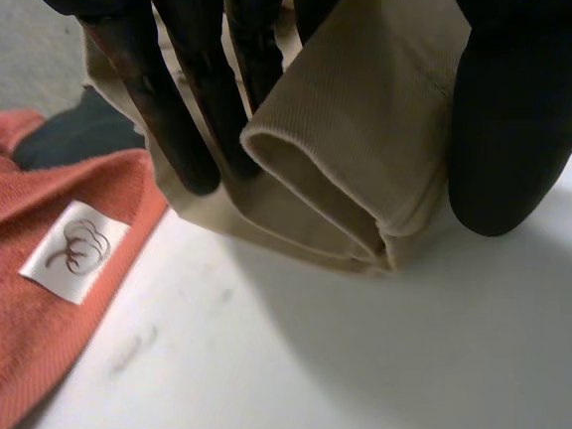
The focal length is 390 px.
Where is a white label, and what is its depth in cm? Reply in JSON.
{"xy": [72, 250], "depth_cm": 19.9}
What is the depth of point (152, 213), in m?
0.218
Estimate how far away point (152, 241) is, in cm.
20.1
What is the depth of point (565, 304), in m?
0.108
